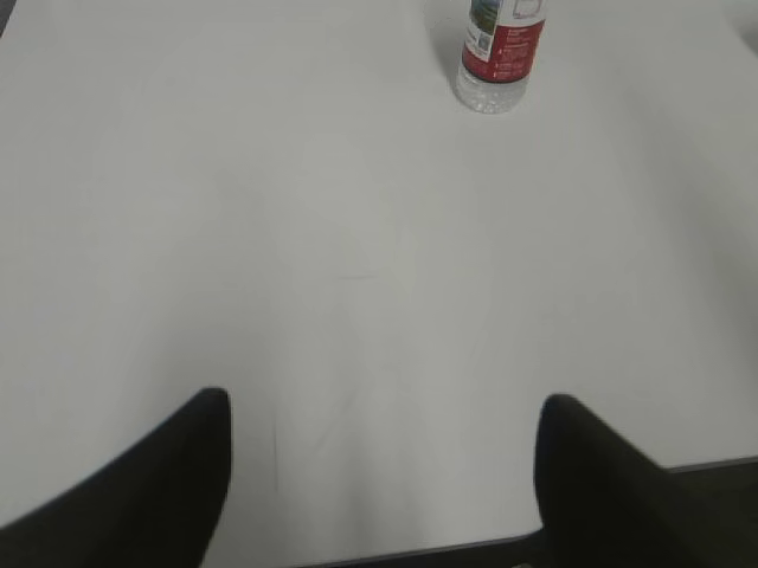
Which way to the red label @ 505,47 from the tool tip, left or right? Right.
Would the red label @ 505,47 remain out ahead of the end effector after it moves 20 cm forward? Yes.
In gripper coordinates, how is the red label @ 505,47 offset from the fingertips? Right: 9.4 cm, up: 6.7 cm and forward: 38.7 cm.
